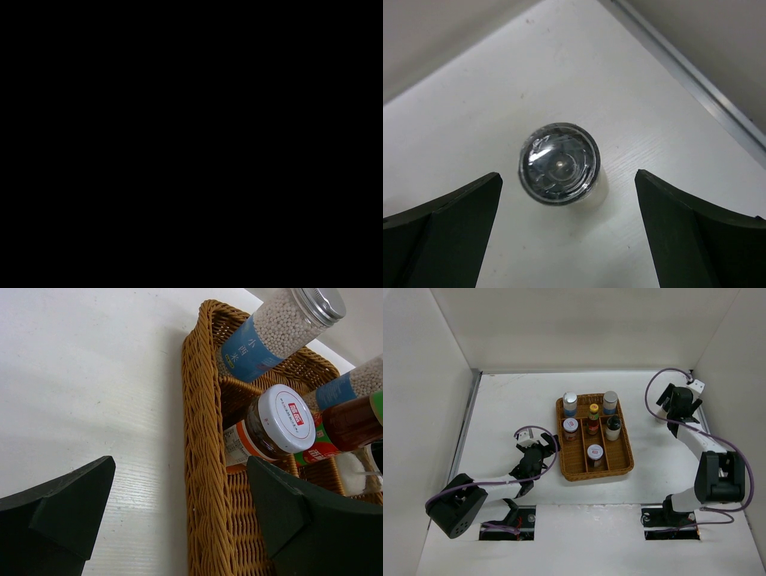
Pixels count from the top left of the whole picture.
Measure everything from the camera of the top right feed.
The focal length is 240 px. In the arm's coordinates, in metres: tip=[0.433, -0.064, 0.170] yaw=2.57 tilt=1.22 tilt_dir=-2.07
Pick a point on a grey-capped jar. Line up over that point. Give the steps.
Grey-capped jar: pixel (560, 164)
Going straight down, the gripper lands at: (574, 182)
Error right in the image ≈ -0.011 m
Error up in the image ≈ 0.013 m
Image right, in the arm's axes = (cos(yaw), sin(yaw)) = (cos(2.57), sin(2.57)) = (-0.841, 0.541)
Image up, in the arm's axes = (-sin(yaw), cos(yaw)) = (-0.541, -0.841)
Move = error right * image right + error up * image up = -0.011 * (-0.841, 0.541) + 0.013 * (-0.541, -0.841) = (0.002, -0.017) m
New position = tip + move = (0.433, -0.064) + (0.002, -0.017) = (0.435, -0.081) m
Length of the move = sqrt(0.002^2 + (-0.017)^2) = 0.017 m
Lined up before the move (within 0.02 m)? 0.017 < 0.02, so yes
